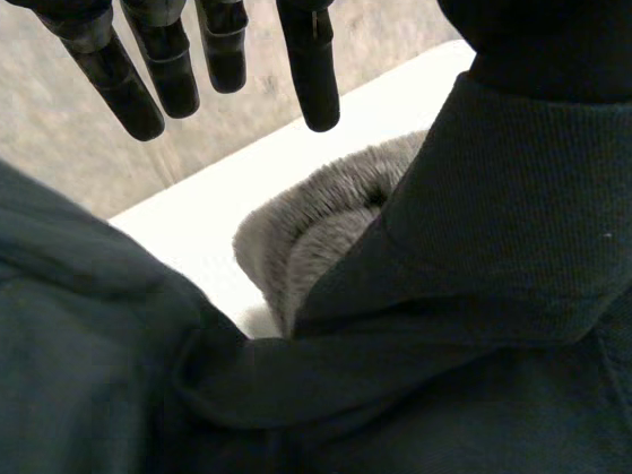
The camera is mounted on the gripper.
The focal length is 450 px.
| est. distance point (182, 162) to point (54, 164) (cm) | 16.6 |
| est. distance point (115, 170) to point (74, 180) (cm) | 5.4 |
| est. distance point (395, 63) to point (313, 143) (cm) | 36.3 |
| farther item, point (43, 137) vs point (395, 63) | point (395, 63) |
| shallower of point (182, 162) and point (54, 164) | point (54, 164) |
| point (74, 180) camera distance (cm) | 57.0 |
